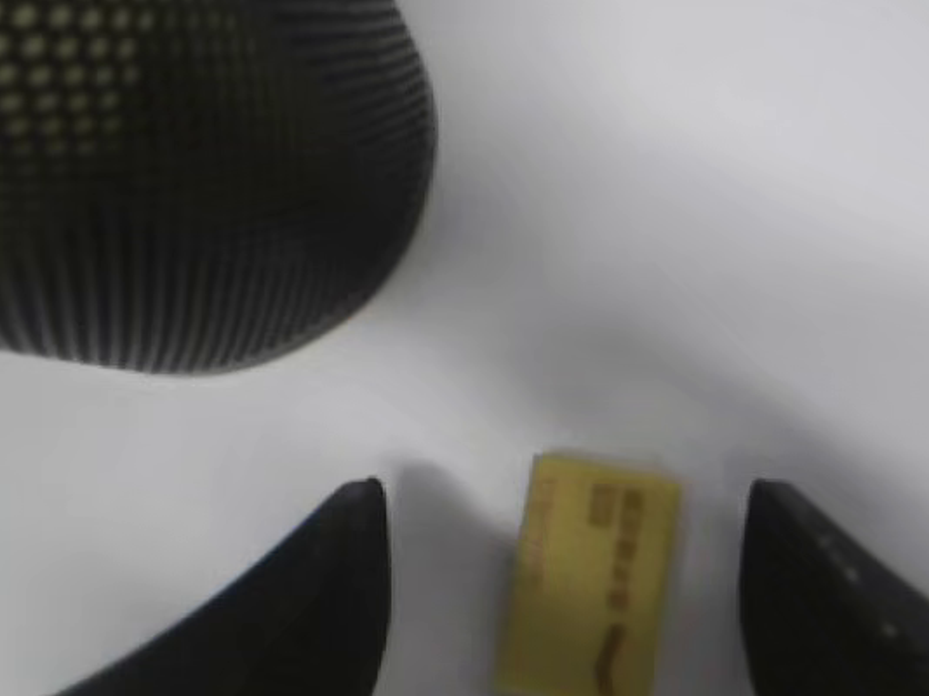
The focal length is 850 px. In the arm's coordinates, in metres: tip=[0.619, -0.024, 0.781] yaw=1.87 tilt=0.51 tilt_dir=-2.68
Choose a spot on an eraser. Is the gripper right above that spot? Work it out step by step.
Eraser: at (590, 585)
Going straight down, the gripper lands at: (559, 539)
Error right in the image: about 0.005 m
Error up in the image: about -0.006 m
Image right, in the arm's axes = (cos(yaw), sin(yaw)) = (cos(1.87), sin(1.87)) = (-0.295, 0.956)
Image up, in the arm's axes = (-sin(yaw), cos(yaw)) = (-0.956, -0.295)
Move = error right * image right + error up * image up = 0.005 * (-0.295, 0.956) + (-0.006) * (-0.956, -0.295) = (0.004, 0.007) m
New position = tip + move = (0.619, -0.024) + (0.004, 0.007) = (0.623, -0.017) m
Distance to move = sqrt(0.004^2 + 0.007^2) = 0.008 m
Lined up (within 0.02 m)? 0.008 < 0.02, so yes
